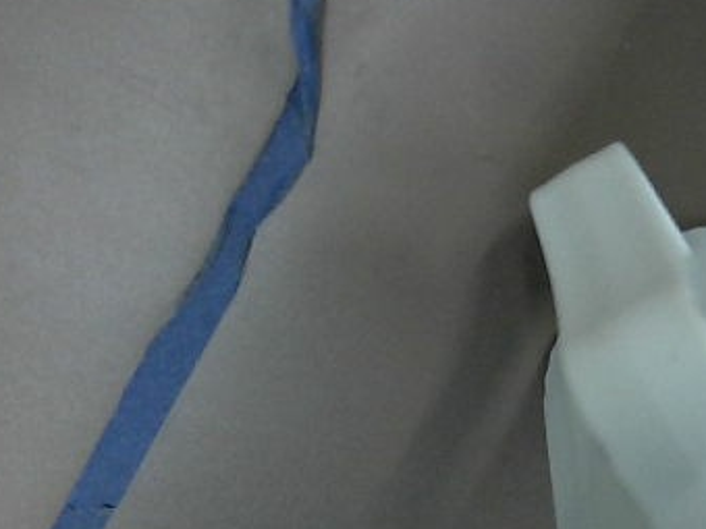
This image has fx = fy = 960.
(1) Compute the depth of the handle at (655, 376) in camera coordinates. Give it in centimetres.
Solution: 10.6 cm
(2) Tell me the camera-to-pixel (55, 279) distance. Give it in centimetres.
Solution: 19.9 cm
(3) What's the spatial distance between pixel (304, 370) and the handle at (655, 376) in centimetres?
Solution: 10.7 cm
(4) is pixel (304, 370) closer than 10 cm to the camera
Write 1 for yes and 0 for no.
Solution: 0
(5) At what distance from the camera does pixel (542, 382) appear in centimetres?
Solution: 20.0 cm
